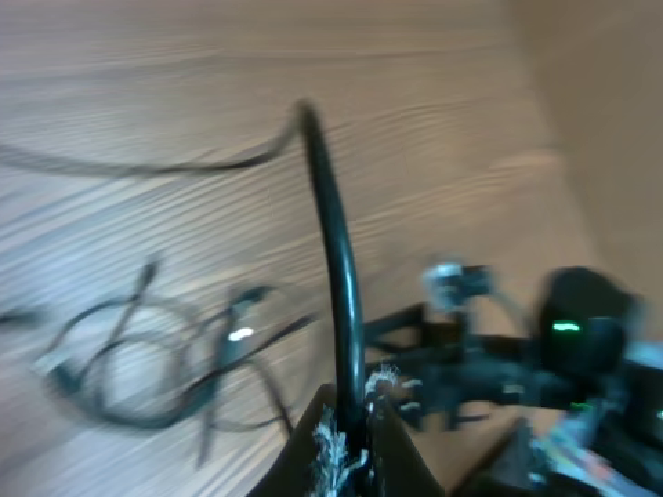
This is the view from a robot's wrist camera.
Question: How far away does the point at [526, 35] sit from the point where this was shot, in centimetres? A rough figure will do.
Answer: The point at [526, 35] sits about 81 centimetres away.

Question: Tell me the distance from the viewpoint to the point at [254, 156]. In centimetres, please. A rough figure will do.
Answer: Somewhere near 48 centimetres.

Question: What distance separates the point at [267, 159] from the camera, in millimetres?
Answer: The camera is 486 millimetres from the point at [267, 159].

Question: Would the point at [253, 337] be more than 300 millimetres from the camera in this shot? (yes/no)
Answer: Yes

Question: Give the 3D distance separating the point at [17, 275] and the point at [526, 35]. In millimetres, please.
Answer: Just about 861 millimetres.

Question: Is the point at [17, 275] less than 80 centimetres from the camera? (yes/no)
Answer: Yes

